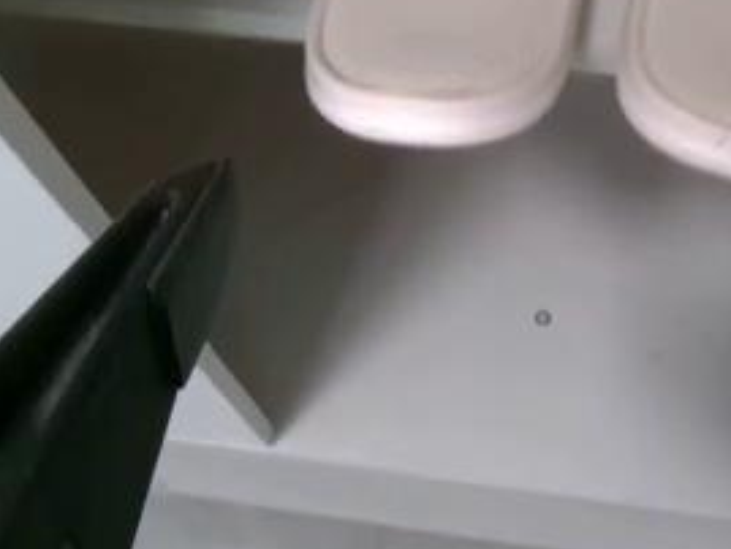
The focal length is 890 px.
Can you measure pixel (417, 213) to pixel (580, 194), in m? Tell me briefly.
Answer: The straight-line distance between pixel (417, 213) and pixel (580, 194) is 0.087 meters.
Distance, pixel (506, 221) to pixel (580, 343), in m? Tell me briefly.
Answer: The Euclidean distance from pixel (506, 221) to pixel (580, 343) measures 0.077 meters.
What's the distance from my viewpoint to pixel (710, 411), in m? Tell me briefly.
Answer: Pixel (710, 411) has a depth from the camera of 0.399 meters.
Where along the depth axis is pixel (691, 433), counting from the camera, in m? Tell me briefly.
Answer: In camera coordinates, pixel (691, 433) has a depth of 0.398 meters.
